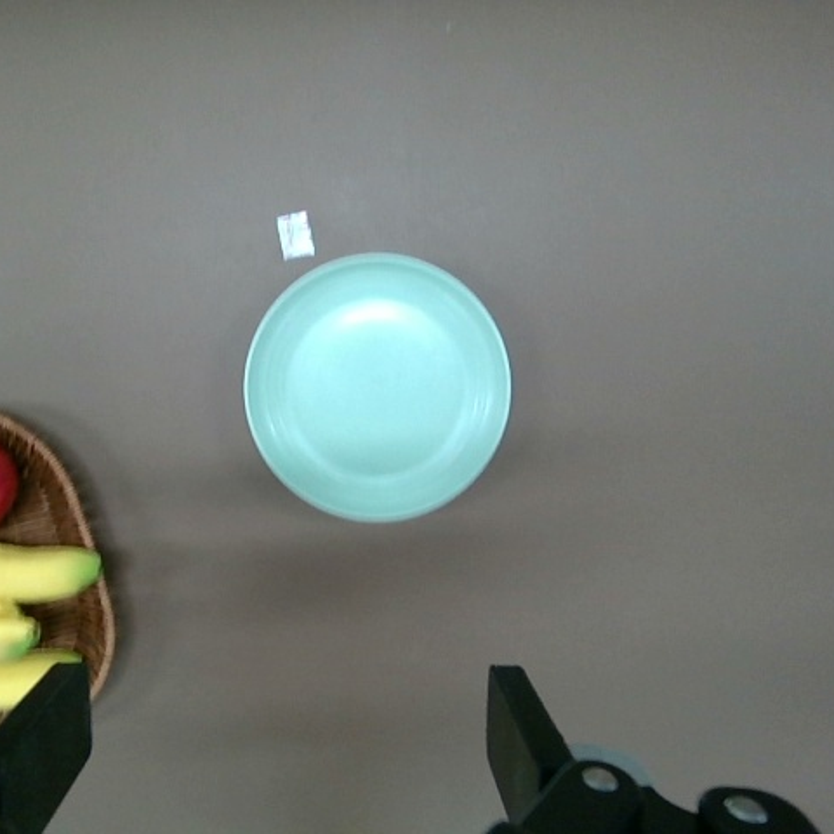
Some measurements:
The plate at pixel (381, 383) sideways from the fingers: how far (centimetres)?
right by 4.6 centimetres
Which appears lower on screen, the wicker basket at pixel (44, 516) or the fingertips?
the fingertips
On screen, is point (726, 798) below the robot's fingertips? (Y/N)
Y
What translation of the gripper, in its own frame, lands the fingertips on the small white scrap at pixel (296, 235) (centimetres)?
left by 1.9 centimetres, then up by 17.4 centimetres, then forward by 36.3 centimetres
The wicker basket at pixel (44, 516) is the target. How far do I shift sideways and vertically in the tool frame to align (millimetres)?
left by 221 millimetres, then down by 44 millimetres
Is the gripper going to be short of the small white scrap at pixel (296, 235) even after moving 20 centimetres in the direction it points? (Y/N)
Y
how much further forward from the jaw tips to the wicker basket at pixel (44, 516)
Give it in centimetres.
36.7 centimetres
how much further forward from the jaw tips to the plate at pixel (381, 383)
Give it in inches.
14.1 inches
